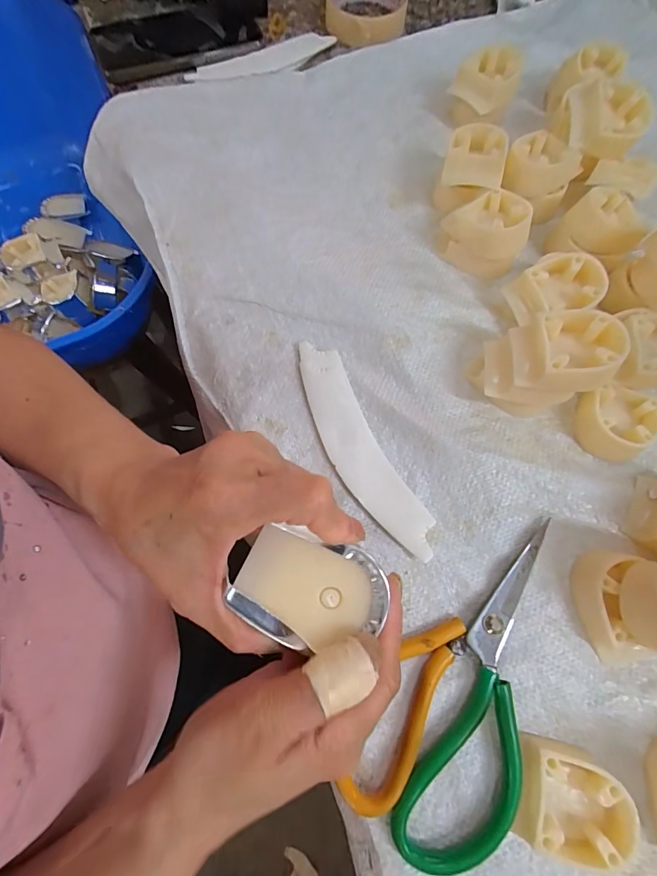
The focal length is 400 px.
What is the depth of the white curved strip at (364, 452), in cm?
27.4
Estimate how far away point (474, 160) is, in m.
0.307
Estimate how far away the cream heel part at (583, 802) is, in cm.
20.7
